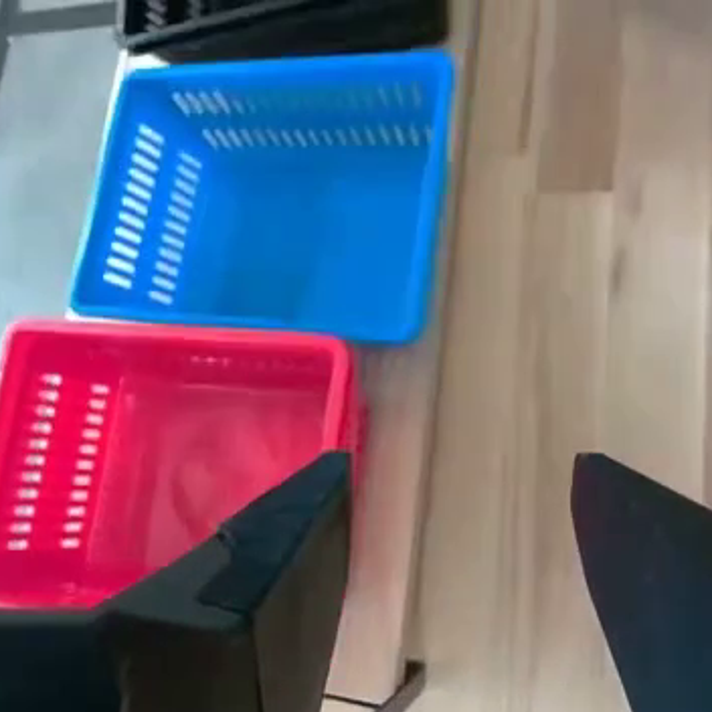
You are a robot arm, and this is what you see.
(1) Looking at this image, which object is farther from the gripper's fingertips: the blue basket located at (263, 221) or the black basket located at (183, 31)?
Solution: the black basket
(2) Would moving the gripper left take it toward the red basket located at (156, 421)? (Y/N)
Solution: Y
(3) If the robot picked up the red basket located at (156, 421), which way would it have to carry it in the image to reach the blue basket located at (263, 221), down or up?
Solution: up
